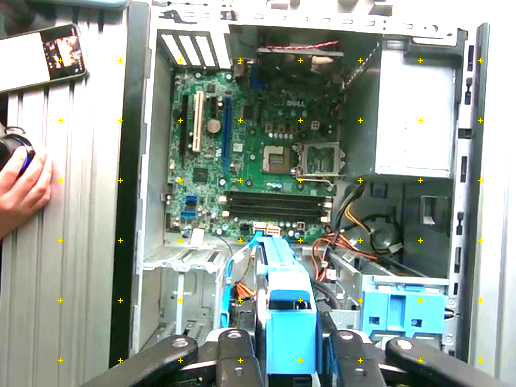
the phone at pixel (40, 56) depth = 47.7 cm
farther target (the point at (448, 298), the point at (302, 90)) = the point at (302, 90)
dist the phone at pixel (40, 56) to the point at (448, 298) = 63.0 cm
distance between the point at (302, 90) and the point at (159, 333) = 41.3 cm
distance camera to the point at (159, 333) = 45.8 cm
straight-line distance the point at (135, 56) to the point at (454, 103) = 32.8 cm
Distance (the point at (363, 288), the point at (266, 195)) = 19.6 cm
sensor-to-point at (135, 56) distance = 31.3 cm
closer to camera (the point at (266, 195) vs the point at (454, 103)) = the point at (454, 103)
